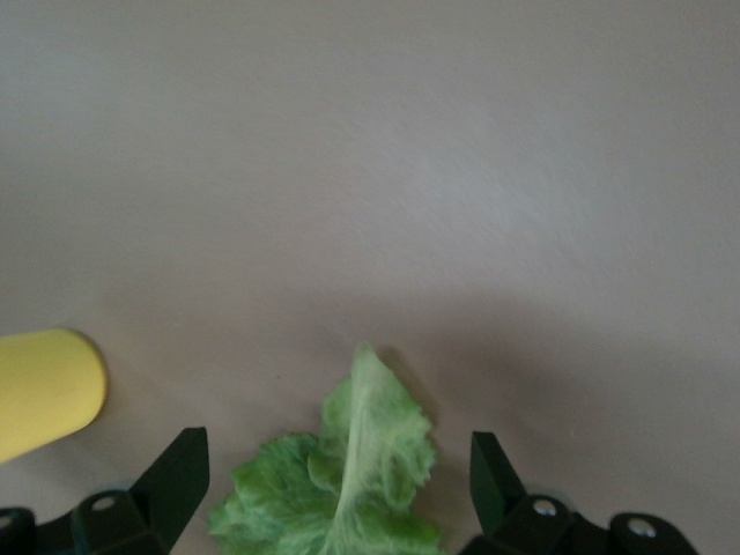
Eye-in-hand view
- Give me the depth of the green lettuce leaf at pixel (348,491). [centimeters] Return JSON.
- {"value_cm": 21.0}
- What's the z-distance of the yellow squeeze bottle at pixel (46,391) from the camera (centimeters)? Return JSON.
- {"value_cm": 23.1}
- Determine the distance from the green lettuce leaf at pixel (348,491) to pixel (715,244). [centimeters] Return JSON.
- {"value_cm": 19.4}
- Give me the depth of pixel (391,384). [centimeters] Return JSON.
- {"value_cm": 20.3}
- Pixel (612,75) vs pixel (323,94): is the first one farther from the camera? Return JSON.
- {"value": false}
- How far do you reckon the yellow squeeze bottle at pixel (46,391) is from pixel (424,163) (centimeters)? Return JSON.
- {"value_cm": 22.7}
- Given pixel (108,461) and pixel (471,39), return the one closer to the camera. Return JSON.
- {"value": "pixel (471,39)"}
